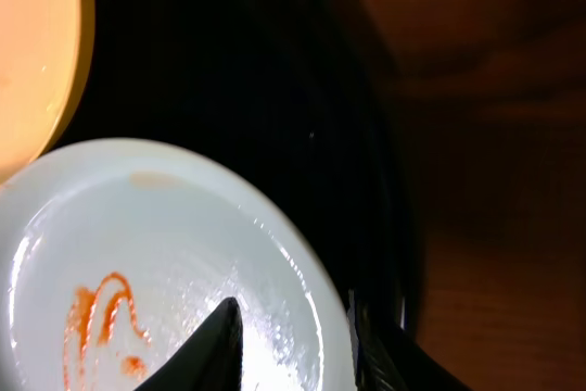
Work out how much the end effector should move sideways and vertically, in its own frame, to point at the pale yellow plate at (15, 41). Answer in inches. left: 4.7; up: 2.7
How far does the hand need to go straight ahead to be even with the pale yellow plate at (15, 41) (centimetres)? 9.4
